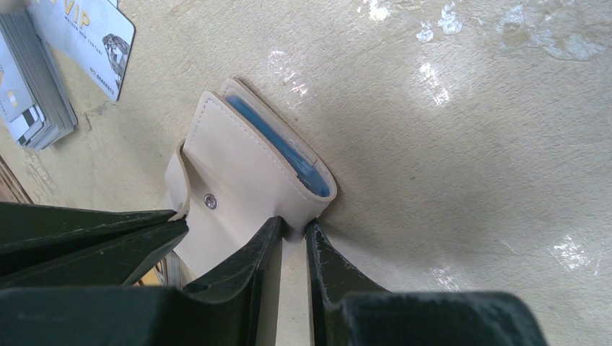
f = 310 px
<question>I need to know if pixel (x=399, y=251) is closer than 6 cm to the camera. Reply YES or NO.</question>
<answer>NO</answer>
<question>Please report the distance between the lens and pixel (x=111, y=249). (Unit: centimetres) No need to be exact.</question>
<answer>Around 10 cm.</answer>
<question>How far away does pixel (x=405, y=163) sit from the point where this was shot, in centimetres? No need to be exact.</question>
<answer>Depth: 12 cm.</answer>
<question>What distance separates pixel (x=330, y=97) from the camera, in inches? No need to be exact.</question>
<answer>The depth is 5 in.</answer>
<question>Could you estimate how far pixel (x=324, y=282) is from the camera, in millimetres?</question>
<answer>Depth: 76 mm.</answer>
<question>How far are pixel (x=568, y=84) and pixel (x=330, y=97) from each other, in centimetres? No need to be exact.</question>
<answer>It's about 8 cm.</answer>
